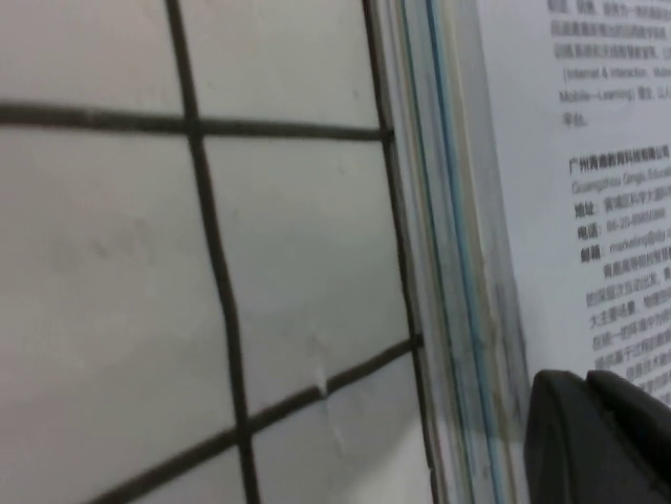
The surface at column 26, row 437 is at a depth of 8.5 centimeters.
The camera's distance to the surface at column 282, row 30 is greater than its distance to the surface at column 166, row 105 by 2.7 centimeters.
The distance from the surface at column 26, row 437 to the surface at column 187, row 274 is 3.5 centimeters.
The surface at column 282, row 30 and the surface at column 157, row 90 are 3.9 centimeters apart.
The depth at the surface at column 157, row 90 is 10.8 centimeters.
